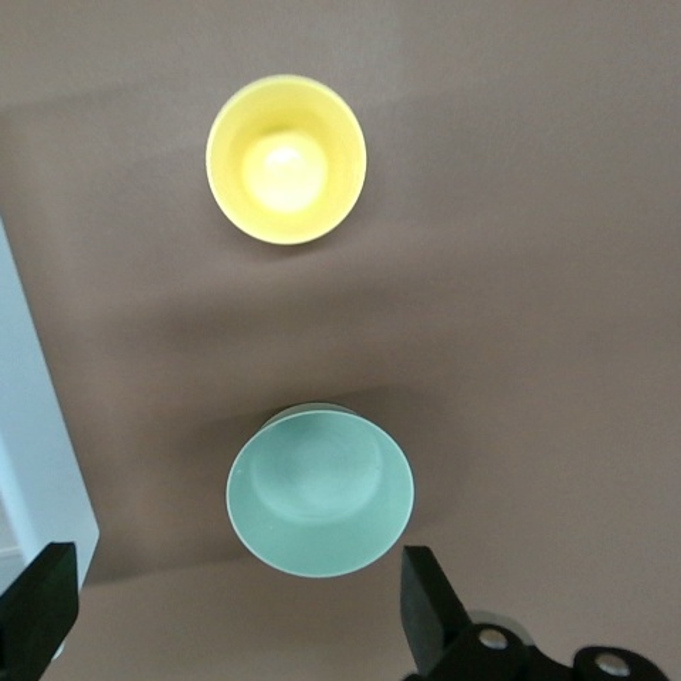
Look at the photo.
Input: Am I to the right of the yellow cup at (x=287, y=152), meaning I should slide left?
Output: no
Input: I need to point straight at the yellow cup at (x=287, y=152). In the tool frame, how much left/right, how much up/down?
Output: right by 0.016 m, up by 0.166 m
